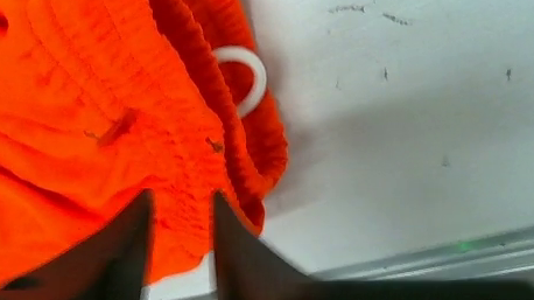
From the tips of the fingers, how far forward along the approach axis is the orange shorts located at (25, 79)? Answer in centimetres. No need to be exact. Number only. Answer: 11
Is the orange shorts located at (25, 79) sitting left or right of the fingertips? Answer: left
